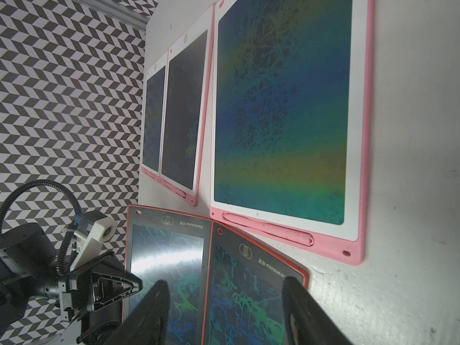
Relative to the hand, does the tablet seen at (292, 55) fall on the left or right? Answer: right
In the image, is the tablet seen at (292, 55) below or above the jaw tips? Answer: above
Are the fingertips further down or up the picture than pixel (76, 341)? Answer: up
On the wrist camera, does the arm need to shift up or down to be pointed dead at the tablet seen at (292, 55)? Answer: up
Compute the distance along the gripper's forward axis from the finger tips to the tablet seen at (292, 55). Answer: approximately 14.2 cm
